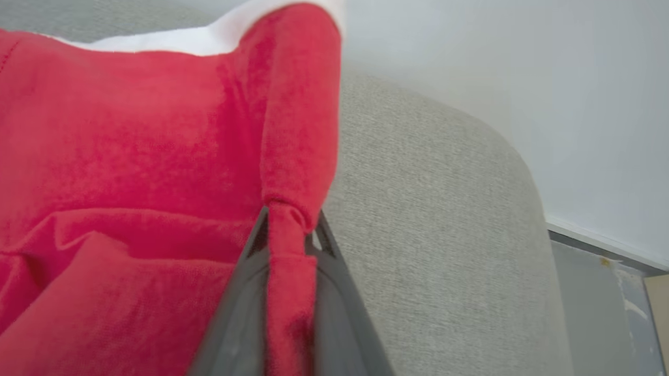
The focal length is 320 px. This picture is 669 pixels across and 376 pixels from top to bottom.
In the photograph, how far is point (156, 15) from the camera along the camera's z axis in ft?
0.729

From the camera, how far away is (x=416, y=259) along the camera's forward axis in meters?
0.199

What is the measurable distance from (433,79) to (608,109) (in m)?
0.209

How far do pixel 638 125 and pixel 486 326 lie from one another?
0.389 metres

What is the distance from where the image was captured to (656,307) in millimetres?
769

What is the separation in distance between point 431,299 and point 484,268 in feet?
0.171

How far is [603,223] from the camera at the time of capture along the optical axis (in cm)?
59.4

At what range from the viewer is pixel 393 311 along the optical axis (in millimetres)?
178

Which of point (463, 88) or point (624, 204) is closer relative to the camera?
point (463, 88)

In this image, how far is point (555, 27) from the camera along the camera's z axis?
337 mm

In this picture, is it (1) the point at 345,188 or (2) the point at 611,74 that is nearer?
(1) the point at 345,188

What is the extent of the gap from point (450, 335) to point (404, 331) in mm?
31

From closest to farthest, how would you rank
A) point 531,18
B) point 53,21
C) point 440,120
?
point 53,21
point 440,120
point 531,18

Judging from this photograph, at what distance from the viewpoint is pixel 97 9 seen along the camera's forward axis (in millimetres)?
204

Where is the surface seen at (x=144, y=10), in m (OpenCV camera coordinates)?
(-0.136, -0.128, 0.221)

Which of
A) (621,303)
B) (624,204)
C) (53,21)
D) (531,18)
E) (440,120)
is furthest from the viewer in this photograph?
(621,303)

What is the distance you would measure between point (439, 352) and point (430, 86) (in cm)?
32.1

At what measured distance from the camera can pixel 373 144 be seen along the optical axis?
0.233 meters

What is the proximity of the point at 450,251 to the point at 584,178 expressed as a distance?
16.56 inches

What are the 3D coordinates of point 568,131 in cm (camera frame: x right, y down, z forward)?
(30.1, -7.2, 44.2)

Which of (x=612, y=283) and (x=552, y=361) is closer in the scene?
(x=552, y=361)

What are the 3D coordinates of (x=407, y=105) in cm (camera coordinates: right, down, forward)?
(6.0, -6.8, 27.9)

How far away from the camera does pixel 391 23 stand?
35.0cm
